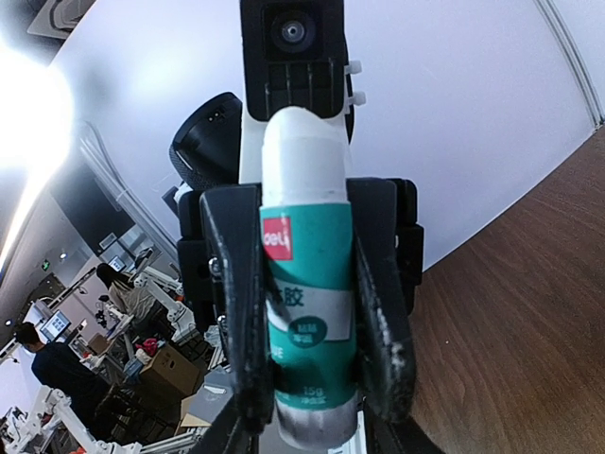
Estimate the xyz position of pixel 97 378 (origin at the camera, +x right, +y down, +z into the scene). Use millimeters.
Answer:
(-1788, 1313, 2119)

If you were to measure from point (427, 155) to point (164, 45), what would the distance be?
0.580 meters

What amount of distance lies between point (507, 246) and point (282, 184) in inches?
22.39

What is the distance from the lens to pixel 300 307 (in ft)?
0.222

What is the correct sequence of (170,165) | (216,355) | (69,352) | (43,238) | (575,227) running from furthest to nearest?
1. (43,238)
2. (69,352)
3. (216,355)
4. (170,165)
5. (575,227)

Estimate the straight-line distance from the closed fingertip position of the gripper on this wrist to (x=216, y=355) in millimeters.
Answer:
999

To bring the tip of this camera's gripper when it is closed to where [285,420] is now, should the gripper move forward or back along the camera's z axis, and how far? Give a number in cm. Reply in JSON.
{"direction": "back", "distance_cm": 2.0}

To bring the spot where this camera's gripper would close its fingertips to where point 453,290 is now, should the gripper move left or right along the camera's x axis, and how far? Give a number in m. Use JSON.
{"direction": "right", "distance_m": 0.260}

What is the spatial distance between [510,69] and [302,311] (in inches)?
29.05

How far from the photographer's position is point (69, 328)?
2693 mm

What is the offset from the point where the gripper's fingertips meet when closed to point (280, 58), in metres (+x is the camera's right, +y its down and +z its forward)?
(-0.011, -0.110, 0.004)

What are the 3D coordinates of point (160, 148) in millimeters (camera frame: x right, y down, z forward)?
(-306, -160, 608)

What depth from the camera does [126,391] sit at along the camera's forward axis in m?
2.586

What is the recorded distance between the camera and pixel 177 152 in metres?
0.188

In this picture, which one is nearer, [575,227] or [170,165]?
[575,227]

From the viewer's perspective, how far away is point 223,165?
18.4cm

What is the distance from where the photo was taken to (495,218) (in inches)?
22.93

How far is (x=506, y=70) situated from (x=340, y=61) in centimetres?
66.7

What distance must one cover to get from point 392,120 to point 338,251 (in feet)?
1.900

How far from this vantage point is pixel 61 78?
548mm

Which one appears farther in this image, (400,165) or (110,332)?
(110,332)

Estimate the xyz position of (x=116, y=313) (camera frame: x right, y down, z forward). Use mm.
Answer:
(-2198, 1021, 3165)

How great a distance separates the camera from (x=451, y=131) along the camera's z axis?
589mm

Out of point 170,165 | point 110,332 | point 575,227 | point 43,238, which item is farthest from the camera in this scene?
point 43,238

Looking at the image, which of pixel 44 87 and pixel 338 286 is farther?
pixel 44 87

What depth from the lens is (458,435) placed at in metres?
0.306
